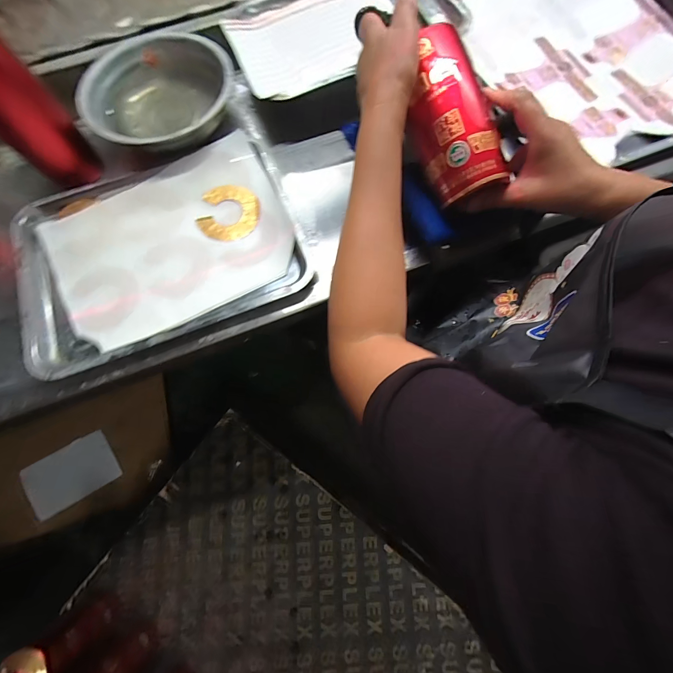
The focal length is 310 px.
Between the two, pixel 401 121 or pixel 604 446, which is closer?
pixel 604 446

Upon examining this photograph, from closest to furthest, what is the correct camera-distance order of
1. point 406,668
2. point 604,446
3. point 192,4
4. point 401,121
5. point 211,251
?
point 604,446
point 401,121
point 211,251
point 192,4
point 406,668

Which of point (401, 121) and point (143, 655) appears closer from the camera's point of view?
point (401, 121)

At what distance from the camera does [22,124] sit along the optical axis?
0.380m

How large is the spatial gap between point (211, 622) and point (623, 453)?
77.1 centimetres

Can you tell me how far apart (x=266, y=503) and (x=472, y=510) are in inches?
24.31

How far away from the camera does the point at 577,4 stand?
0.539m

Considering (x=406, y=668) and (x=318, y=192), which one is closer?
(x=318, y=192)

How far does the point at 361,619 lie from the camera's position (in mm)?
600

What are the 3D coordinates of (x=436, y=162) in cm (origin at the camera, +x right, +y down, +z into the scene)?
(10.3, -18.0, 32.9)

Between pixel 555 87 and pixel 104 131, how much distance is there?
0.632 meters

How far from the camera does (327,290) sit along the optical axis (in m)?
0.386

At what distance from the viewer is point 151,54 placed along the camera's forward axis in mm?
469

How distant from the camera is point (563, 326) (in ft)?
0.621

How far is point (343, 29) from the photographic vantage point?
0.532 metres

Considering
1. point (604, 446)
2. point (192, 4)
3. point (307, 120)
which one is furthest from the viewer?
point (192, 4)

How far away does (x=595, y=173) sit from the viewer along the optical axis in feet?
1.013

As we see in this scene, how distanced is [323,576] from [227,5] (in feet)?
3.319

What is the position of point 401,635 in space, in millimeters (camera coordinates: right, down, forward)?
(126, 582, 596)

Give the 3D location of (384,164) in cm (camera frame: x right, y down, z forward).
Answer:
(4.2, -15.4, 28.4)

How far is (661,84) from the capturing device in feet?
1.500

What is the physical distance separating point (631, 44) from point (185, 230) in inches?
27.83

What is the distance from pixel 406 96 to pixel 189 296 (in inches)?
12.47
